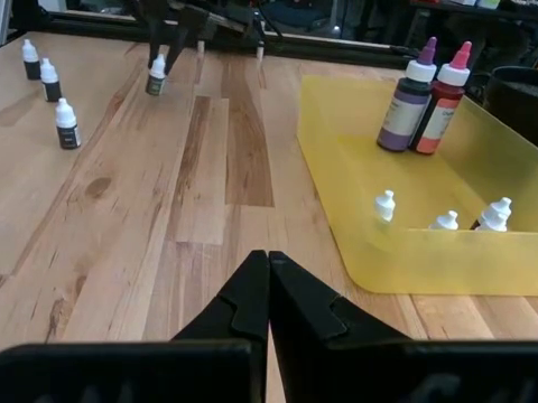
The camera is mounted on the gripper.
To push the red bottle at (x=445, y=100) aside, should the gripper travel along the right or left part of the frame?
right
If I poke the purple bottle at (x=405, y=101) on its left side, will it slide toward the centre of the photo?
no
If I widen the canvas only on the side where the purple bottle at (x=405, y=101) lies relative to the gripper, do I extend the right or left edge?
right
